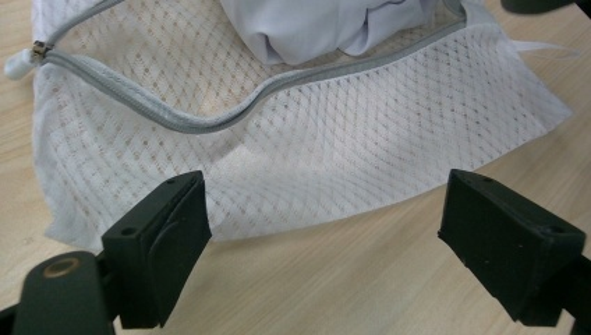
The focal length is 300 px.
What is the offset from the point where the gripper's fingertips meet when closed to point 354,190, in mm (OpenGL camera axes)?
(21, -4, -43)

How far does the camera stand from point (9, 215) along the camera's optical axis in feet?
0.403

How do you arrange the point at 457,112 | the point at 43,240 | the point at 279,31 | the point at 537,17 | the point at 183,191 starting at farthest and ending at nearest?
1. the point at 537,17
2. the point at 457,112
3. the point at 279,31
4. the point at 43,240
5. the point at 183,191

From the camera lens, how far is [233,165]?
0.147 m

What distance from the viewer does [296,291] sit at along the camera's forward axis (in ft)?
0.460

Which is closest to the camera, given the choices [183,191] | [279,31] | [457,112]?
[183,191]

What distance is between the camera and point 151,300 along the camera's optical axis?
6.5cm

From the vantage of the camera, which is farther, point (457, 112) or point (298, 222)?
point (457, 112)

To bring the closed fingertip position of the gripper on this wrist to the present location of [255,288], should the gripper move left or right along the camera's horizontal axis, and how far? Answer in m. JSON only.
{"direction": "left", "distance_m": 0.028}

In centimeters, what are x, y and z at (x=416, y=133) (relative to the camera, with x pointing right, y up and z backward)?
(6.8, 1.9, -17.1)

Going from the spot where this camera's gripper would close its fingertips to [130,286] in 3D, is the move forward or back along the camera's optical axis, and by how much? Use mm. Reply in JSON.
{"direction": "back", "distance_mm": 50}

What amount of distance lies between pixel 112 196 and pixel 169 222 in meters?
0.073

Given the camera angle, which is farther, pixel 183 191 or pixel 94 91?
pixel 94 91

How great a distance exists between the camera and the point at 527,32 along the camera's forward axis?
0.233 meters

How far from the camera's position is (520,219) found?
70mm

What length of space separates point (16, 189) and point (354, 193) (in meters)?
0.151

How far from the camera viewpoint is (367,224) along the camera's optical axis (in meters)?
0.158

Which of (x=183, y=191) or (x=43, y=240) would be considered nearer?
(x=183, y=191)

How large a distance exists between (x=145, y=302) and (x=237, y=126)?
3.95 inches

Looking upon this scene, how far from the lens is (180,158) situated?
141 millimetres

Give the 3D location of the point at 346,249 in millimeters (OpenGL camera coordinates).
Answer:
(25, -41, -152)

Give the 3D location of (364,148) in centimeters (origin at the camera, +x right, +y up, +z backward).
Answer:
(3.8, 1.1, -16.7)

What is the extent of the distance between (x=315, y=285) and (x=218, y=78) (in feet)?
0.374

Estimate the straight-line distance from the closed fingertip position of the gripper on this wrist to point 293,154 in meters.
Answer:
0.046

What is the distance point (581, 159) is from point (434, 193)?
4.91 inches

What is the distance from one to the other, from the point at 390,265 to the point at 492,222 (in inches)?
3.35

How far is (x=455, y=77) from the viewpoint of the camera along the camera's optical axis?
0.589 ft
